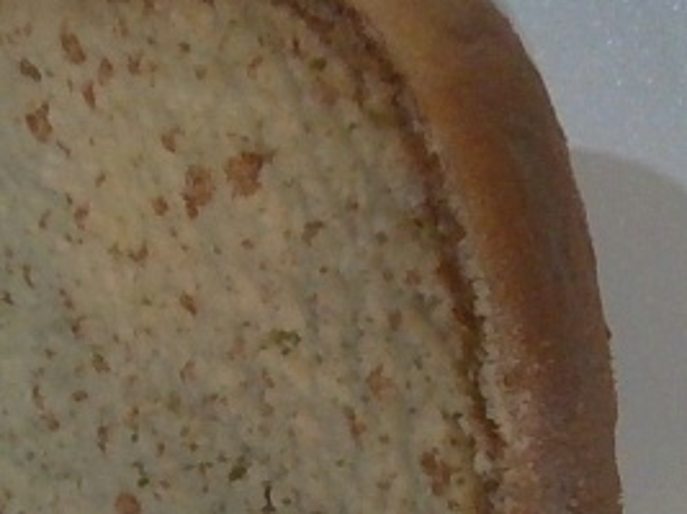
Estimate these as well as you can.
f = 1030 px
If you measured straight from pixel (505, 294) to pixel (88, 253) with a ruler, what would you get?
48 mm.
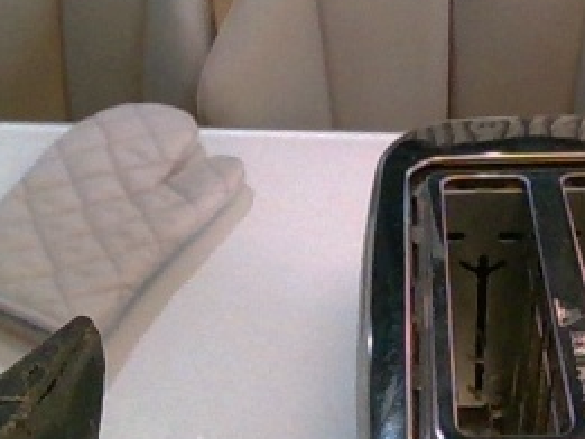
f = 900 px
If you measured straight from pixel (187, 106) to pixel (465, 359) with a ruler, what would you get?
538 mm.
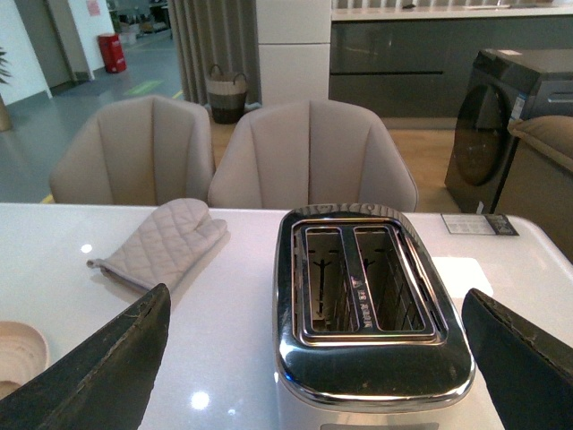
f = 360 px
If you measured straight from pixel (71, 264) to pixel (250, 192) with a ruler, what would you get?
418 mm.
